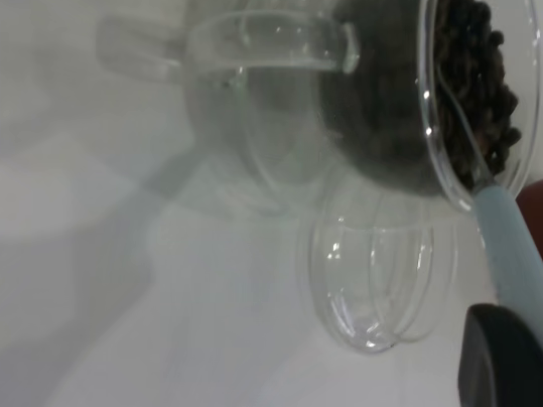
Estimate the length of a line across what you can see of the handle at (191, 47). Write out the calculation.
True size: about 7.3 cm
Endpoints: (97, 51), (356, 41)
Size in the image = sqrt((356 - 97)^2 + (51 - 41)^2) = 259 px
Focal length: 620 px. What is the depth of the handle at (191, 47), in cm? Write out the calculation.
Depth = focal length * true size / size in the image = 620 * 7.3 / 259 = 17.5 cm
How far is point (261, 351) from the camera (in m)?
0.229
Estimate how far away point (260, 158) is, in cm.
22.3
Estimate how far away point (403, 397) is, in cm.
30.8
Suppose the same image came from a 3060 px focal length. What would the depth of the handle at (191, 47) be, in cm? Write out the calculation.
Depth = focal length * true size / size in the image = 3060 * 7.3 / 259 = 86.2 cm
